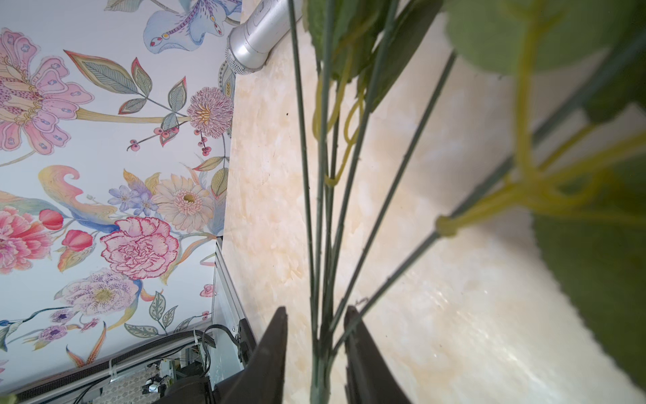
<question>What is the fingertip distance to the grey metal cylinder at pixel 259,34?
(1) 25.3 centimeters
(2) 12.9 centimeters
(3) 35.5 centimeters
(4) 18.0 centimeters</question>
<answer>(1)</answer>
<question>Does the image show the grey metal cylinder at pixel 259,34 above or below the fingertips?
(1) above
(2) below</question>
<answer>(1)</answer>
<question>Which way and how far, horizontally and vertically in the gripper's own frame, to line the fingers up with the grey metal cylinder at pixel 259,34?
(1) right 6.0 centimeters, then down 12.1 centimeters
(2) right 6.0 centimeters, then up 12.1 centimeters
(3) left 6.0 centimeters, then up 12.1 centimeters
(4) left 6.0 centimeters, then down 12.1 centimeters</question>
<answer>(3)</answer>
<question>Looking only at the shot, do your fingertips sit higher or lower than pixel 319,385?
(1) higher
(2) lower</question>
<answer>(1)</answer>
